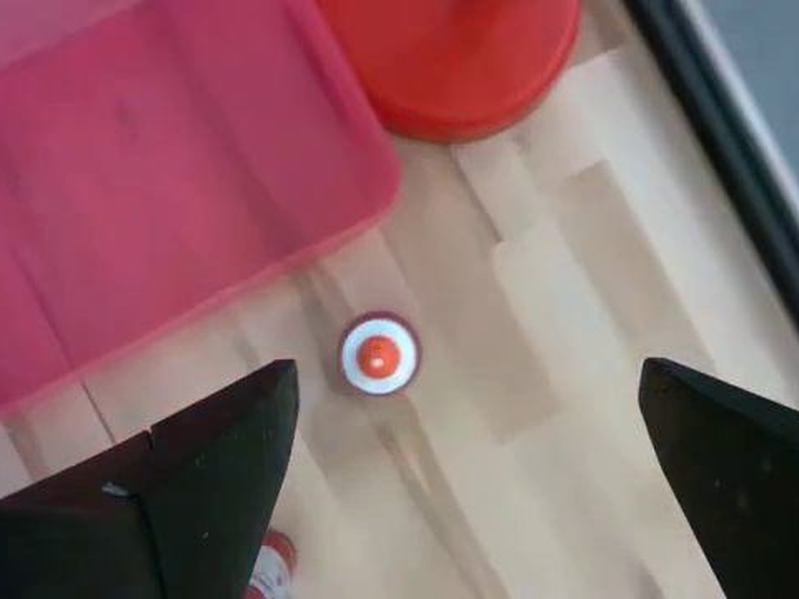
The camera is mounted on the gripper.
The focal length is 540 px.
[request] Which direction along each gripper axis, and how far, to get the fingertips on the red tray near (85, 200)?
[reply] 7.6 inches left / 0.2 inches up / 7.3 inches forward
